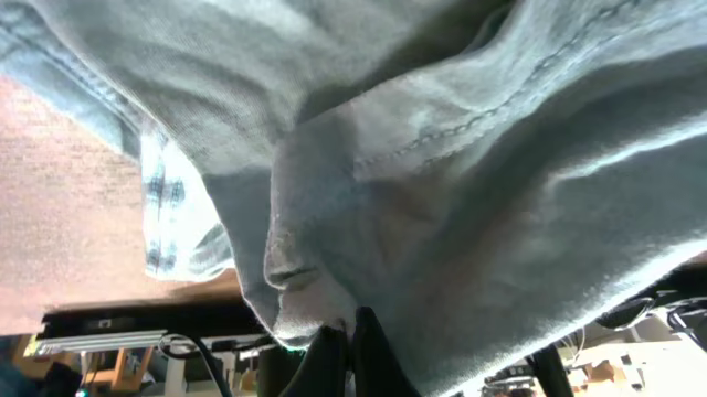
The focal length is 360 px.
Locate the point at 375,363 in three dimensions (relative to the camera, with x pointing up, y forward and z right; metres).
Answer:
(-0.030, 0.065, 0.004)

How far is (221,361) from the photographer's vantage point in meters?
0.316

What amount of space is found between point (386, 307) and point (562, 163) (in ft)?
0.265

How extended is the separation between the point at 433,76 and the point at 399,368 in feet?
0.242

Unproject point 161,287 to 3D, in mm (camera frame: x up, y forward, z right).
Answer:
(-65, 263, -142)

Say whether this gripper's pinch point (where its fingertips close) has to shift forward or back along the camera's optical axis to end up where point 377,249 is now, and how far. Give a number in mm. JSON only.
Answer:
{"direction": "forward", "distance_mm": 39}

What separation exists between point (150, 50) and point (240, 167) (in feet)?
0.145

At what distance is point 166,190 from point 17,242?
0.402ft

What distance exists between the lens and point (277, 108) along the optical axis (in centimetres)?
10.8

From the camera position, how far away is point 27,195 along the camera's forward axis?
0.150 metres

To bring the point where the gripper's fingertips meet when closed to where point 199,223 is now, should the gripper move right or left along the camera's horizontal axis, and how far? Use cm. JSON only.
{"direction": "left", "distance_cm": 6.2}

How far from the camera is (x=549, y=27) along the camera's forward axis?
94 mm

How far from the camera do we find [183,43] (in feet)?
0.290

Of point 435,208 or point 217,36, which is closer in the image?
point 217,36

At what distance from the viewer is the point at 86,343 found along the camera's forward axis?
309 mm

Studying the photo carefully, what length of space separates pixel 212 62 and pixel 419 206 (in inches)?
3.27

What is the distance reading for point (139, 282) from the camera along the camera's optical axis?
250mm

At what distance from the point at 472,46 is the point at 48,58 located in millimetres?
109

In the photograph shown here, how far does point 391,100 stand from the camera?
105mm

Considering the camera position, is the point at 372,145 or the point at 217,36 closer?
the point at 217,36

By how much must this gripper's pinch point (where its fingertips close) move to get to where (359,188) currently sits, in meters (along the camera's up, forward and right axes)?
(0.038, 0.033, 0.003)

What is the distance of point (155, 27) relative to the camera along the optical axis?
85mm

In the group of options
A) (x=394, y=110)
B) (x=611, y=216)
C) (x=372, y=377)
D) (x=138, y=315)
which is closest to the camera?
(x=372, y=377)

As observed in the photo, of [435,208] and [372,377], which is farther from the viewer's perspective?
[435,208]

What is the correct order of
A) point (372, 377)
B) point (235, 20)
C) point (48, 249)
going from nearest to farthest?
point (372, 377) → point (235, 20) → point (48, 249)

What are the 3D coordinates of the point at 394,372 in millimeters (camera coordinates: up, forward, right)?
(-30, 62, 7)

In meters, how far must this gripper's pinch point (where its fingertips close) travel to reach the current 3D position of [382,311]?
0.037
